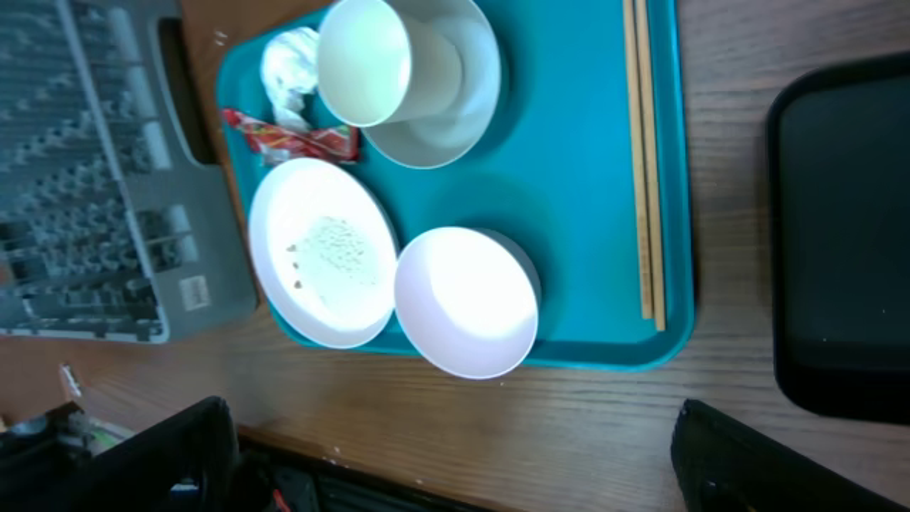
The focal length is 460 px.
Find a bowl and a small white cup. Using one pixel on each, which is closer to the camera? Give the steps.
Bowl: pixel (465, 276), depth ~ 37.5 cm
Small white cup: pixel (387, 63), depth ~ 27.4 cm
Compare the depths: 27.4 < 37.5
Answer: small white cup
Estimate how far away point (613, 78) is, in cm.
29.8
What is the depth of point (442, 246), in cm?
35.8
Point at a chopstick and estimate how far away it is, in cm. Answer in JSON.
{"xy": [646, 132], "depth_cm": 29.4}
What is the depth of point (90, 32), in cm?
40.9
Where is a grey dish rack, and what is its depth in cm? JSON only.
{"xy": [124, 269], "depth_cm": 62.7}
